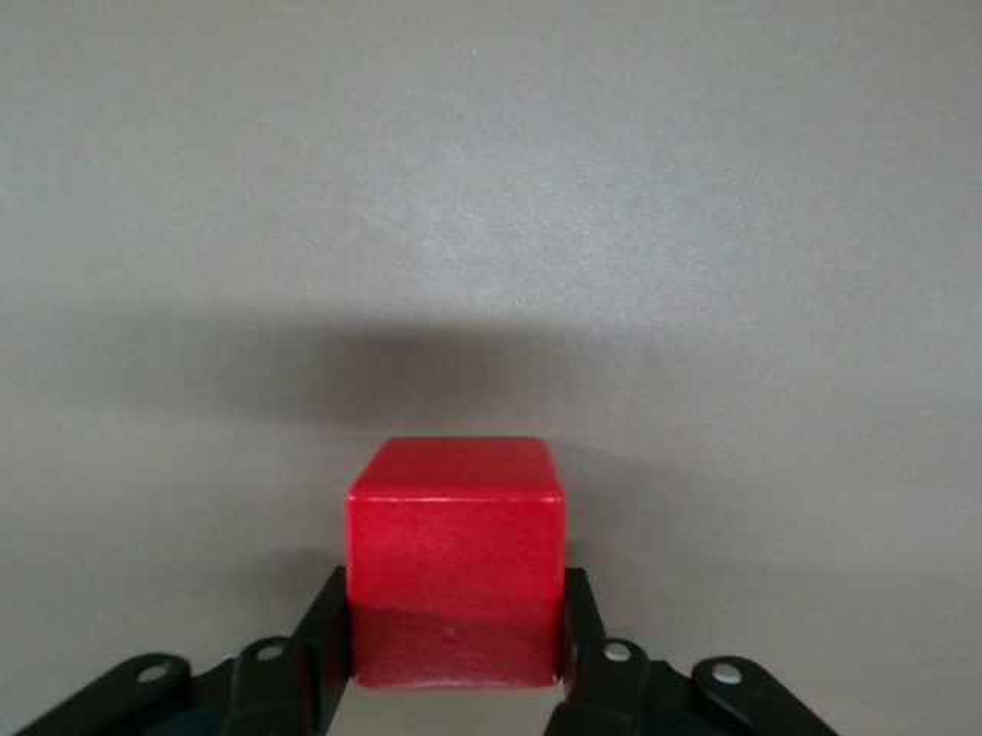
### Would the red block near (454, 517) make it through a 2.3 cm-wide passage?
no

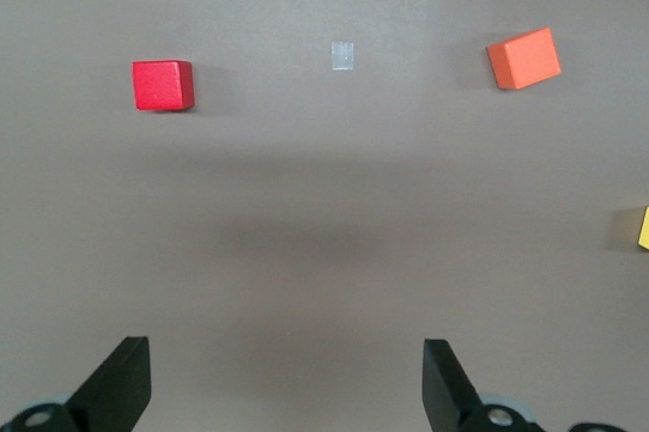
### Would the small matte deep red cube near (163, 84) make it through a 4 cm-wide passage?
no

